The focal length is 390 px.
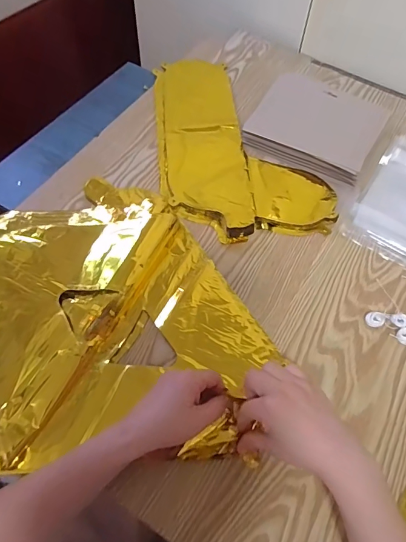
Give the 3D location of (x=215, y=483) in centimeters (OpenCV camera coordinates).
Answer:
(1.3, 21.6, 40.0)

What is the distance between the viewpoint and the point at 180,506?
388mm

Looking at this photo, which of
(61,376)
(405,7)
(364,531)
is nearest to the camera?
(364,531)

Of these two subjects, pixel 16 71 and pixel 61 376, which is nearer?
pixel 61 376

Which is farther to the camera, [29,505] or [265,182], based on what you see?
[265,182]

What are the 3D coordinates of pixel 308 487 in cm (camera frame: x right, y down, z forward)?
(10.8, 22.2, 40.3)

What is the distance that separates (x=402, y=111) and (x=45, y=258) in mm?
669

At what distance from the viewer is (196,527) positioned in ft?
1.24

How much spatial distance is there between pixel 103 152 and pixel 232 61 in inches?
13.69

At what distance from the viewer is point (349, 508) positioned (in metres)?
0.33

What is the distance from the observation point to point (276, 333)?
1.597 feet

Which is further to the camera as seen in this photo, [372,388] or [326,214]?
[326,214]

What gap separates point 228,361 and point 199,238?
183mm

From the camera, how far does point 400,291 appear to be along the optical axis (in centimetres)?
52.6

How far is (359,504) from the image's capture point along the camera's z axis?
32.9 cm

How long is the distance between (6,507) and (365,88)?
83.5 cm

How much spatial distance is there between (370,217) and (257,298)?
0.760ft

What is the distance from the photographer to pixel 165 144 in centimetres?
64.0

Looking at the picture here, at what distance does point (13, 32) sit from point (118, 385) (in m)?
0.94

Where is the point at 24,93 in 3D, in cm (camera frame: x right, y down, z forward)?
(-49.1, -48.8, 108.3)

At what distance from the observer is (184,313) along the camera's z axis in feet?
1.62

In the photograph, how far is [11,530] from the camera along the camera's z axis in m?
0.33

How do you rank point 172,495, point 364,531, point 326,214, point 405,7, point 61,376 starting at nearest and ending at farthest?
point 364,531
point 172,495
point 61,376
point 326,214
point 405,7
